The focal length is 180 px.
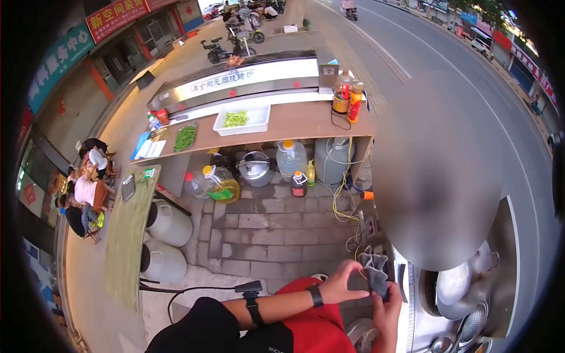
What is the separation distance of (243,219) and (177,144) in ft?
2.852

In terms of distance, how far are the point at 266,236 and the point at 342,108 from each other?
1.147 meters

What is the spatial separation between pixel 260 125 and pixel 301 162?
0.649m

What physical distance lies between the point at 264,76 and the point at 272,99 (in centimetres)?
16.7

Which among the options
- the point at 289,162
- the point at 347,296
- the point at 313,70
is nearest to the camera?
the point at 347,296

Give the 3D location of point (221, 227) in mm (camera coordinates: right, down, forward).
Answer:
(-661, 479, 1542)

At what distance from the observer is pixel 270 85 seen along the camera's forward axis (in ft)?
3.434

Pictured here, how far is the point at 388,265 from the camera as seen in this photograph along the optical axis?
681 mm

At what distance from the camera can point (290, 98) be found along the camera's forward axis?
1.084 m

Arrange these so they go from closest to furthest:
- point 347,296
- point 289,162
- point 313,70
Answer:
point 347,296 < point 313,70 < point 289,162

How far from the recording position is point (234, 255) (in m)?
1.394

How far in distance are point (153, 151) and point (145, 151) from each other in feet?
0.282

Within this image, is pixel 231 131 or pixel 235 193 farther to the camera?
pixel 235 193

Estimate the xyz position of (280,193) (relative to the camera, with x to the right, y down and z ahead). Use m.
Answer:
(-0.104, 0.158, 1.688)

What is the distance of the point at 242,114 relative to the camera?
1091 mm

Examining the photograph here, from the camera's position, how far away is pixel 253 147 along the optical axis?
1.628 meters

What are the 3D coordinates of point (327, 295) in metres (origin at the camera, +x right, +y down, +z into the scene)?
(0.085, 0.288, 0.363)

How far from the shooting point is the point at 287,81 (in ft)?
3.455

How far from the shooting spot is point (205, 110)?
43.89 inches

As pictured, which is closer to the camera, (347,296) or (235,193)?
(347,296)

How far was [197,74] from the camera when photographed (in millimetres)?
1082

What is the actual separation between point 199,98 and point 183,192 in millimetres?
1013

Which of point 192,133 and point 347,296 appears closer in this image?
point 347,296
